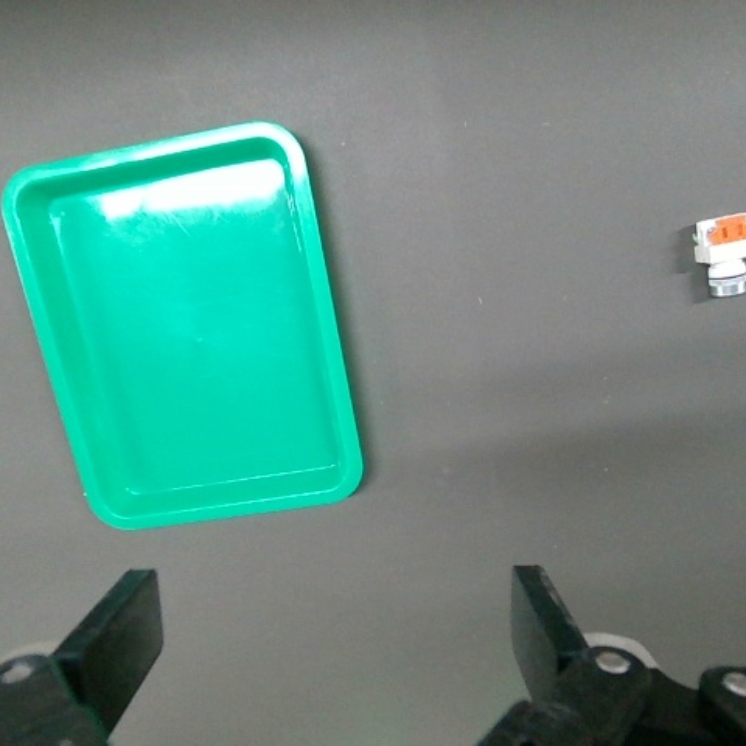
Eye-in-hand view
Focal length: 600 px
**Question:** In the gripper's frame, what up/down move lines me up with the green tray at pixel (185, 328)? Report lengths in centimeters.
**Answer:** You'd move 7 cm up.

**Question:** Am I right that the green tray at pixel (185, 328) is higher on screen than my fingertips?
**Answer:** Yes.

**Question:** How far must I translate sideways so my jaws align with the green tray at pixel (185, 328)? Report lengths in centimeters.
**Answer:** Looks like 16 cm left.

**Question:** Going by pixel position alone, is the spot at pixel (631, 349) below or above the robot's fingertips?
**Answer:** The spot at pixel (631, 349) appears above the robot's fingertips in the image.

